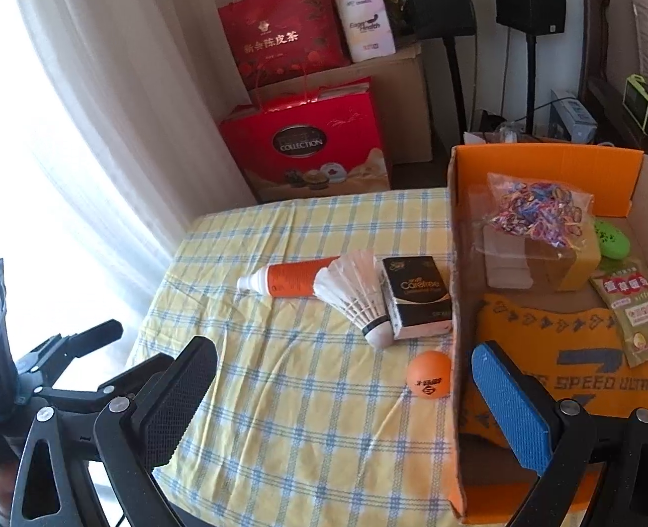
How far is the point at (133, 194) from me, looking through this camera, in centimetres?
approximately 38.5 centimetres
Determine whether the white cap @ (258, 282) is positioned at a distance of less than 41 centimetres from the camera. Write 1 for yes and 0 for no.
1
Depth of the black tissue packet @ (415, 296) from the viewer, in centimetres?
approximately 24.3 centimetres
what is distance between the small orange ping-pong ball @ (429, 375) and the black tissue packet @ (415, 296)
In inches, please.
approximately 2.7 inches
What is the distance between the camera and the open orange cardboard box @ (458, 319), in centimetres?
approximately 16.3 centimetres
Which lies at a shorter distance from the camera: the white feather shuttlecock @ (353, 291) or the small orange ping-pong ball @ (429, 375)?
the small orange ping-pong ball
